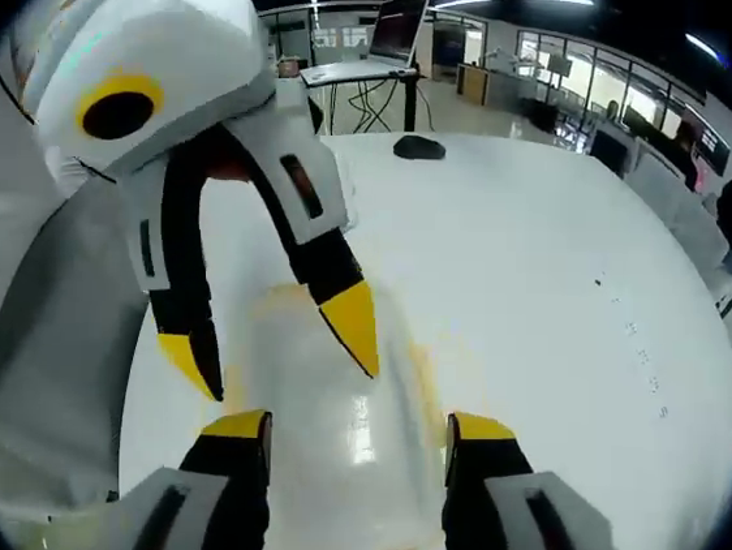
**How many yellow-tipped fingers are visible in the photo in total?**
There are four yellow-tipped fingers visible.

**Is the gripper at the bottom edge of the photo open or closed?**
The gripper at the bottom edge is open.

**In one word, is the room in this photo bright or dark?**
Bright

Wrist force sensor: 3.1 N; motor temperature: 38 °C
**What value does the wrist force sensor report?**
The wrist force sensor reports 3.1 N.

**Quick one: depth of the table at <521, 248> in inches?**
About 12.6 inches.

